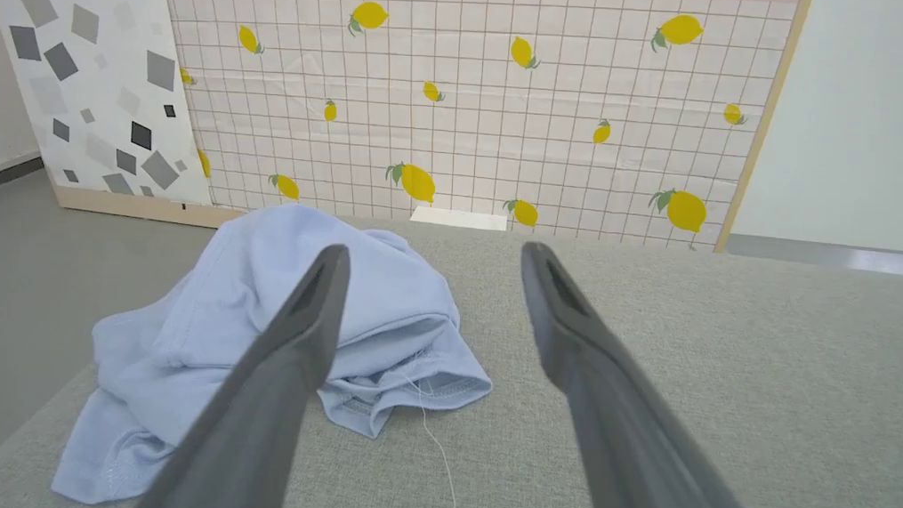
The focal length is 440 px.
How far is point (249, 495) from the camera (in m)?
0.059
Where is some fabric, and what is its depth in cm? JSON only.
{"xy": [813, 364], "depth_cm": 30.1}
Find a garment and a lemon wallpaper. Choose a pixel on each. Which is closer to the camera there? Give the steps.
Garment: at (173, 346), depth ≈ 26.8 cm
Lemon wallpaper: at (552, 108), depth ≈ 89.4 cm
Depths: 26.8 < 89.4
Answer: garment
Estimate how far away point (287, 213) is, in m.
0.331
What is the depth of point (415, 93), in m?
0.943
